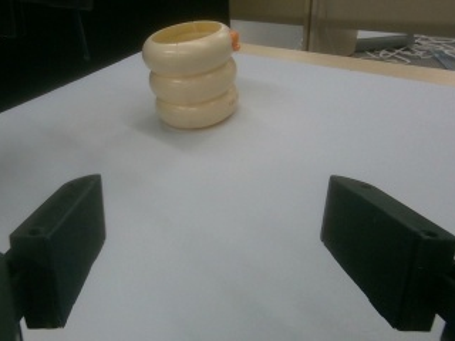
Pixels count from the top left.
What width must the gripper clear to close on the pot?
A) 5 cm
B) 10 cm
B
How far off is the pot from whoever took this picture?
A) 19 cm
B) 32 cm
B
